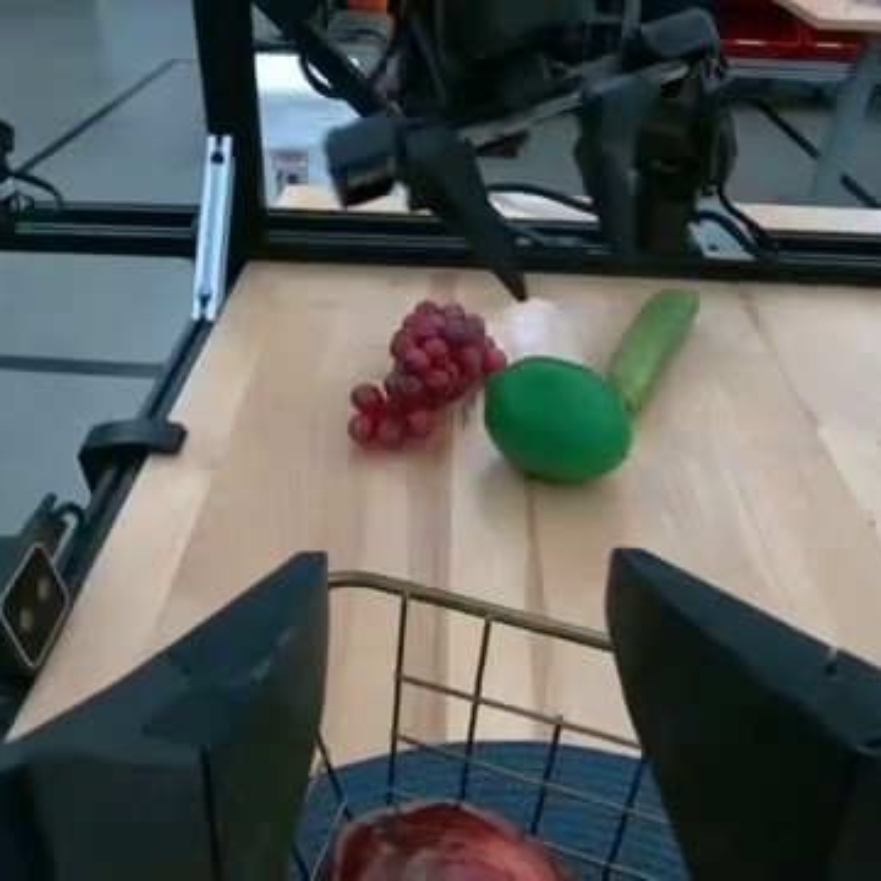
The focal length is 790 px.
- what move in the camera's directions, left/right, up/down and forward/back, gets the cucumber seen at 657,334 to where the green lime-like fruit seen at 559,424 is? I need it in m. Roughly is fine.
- 0.09 m left; 0.07 m down; 0.11 m back
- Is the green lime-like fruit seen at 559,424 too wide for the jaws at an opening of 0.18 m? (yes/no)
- no
